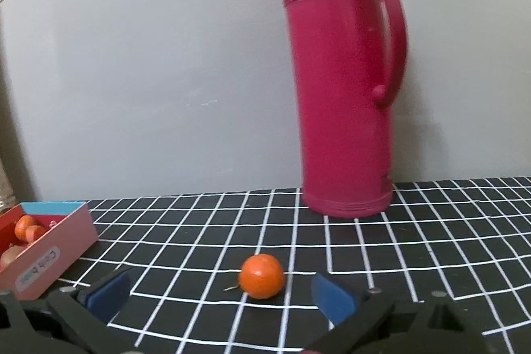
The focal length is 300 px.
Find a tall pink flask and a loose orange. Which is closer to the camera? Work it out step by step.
Tall pink flask: pixel (343, 90), depth: about 29.9 cm
Loose orange: pixel (261, 276), depth: about 24.3 cm
Comparison: 24.3 < 29.9
Closer: loose orange
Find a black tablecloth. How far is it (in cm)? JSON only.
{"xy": [429, 251], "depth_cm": 25.9}
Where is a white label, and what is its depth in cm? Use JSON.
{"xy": [37, 272], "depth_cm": 28.7}
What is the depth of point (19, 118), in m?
0.585
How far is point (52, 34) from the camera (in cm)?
47.7
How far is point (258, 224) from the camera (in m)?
0.376
